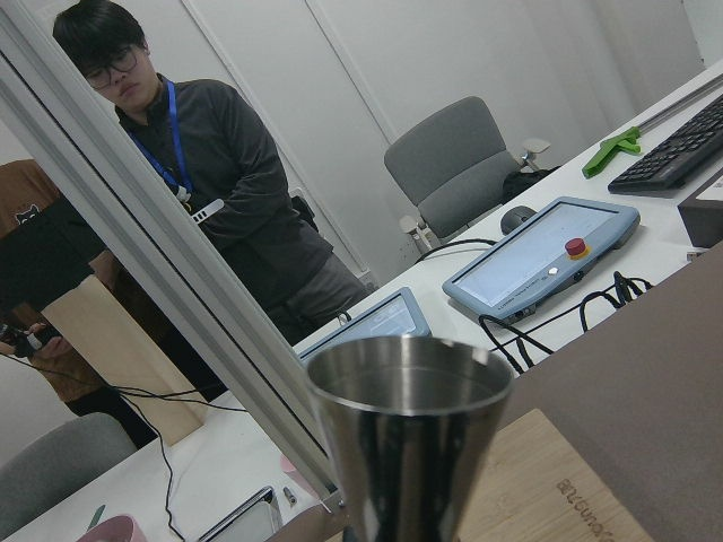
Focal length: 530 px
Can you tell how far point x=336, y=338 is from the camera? 1066 millimeters
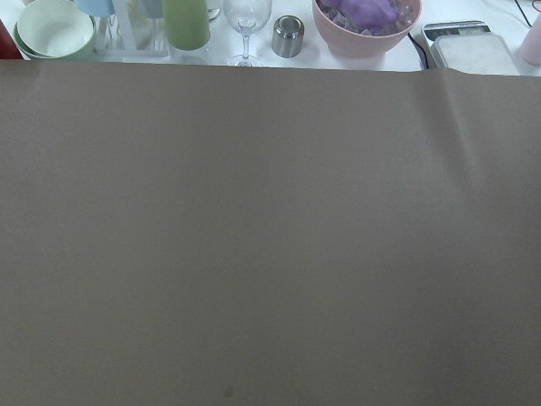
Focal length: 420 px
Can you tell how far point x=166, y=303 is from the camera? 491 millimeters
